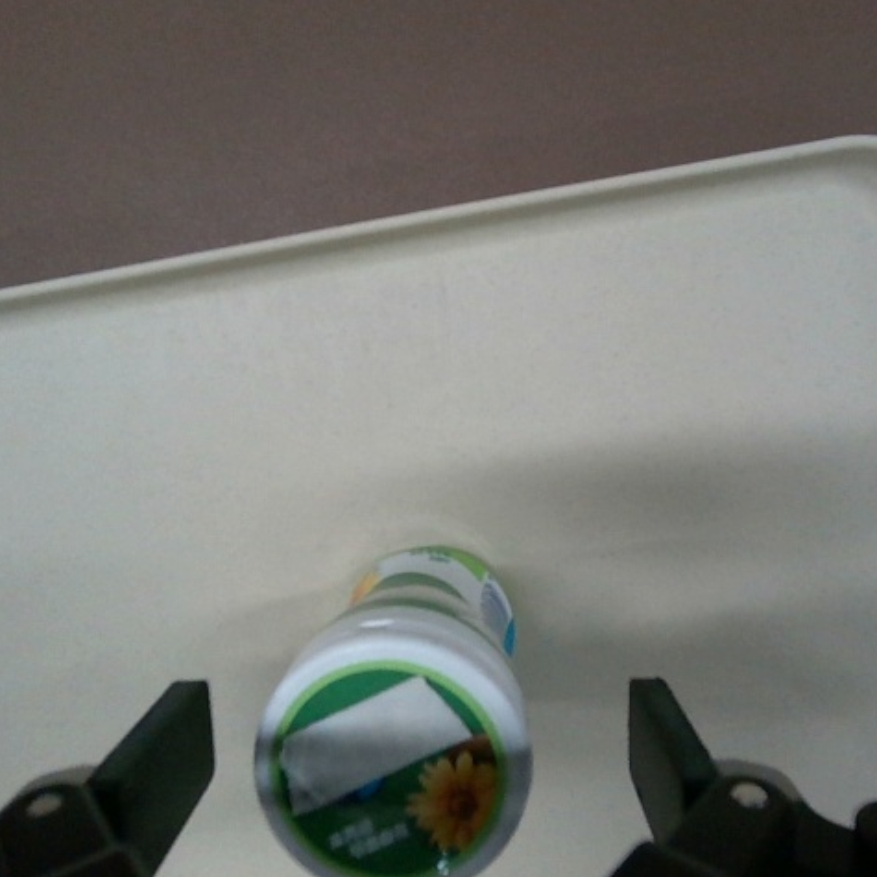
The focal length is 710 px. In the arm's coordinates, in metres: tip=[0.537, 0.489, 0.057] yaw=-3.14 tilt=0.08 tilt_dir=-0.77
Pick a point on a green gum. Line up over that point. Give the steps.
Green gum: pixel (392, 767)
Where the gripper would land: (423, 684)
Offset right in the image ~ -0.004 m
Offset up in the image ~ -0.009 m
Image right, in the arm's axes = (cos(yaw), sin(yaw)) = (cos(-3.14), sin(-3.14)) = (-1.000, -0.002)
Image up, in the arm's axes = (-sin(yaw), cos(yaw)) = (0.002, -1.000)
Move = offset right * image right + offset up * image up = -0.004 * (-1.000, -0.002) + (-0.009) * (0.002, -1.000) = (0.004, 0.009) m
Target = tip + move = (0.537, 0.489) + (0.004, 0.009) = (0.541, 0.498) m
Distance to move = sqrt(0.004**2 + 0.009**2) = 0.010 m
Lined up already (within 0.02 m)? 0.010 < 0.02, so yes
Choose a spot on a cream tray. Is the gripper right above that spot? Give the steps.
Cream tray: pixel (698, 421)
Where the gripper would land: (423, 684)
Offset right in the image ~ 0.075 m
Offset up in the image ~ 0.053 m
Image right, in the arm's axes = (cos(yaw), sin(yaw)) = (cos(-3.14), sin(-3.14)) = (-1.000, -0.002)
Image up, in the arm's axes = (-sin(yaw), cos(yaw)) = (0.002, -1.000)
Move = offset right * image right + offset up * image up = 0.075 * (-1.000, -0.002) + 0.053 * (0.002, -1.000) = (-0.075, -0.053) m
Target = tip + move = (0.537, 0.489) + (-0.075, -0.053) = (0.462, 0.436) m
Distance to move = sqrt((-0.075)**2 + (-0.053)**2) = 0.092 m
Lined up (within 0.02 m)? 0.092 >= 0.02, so no
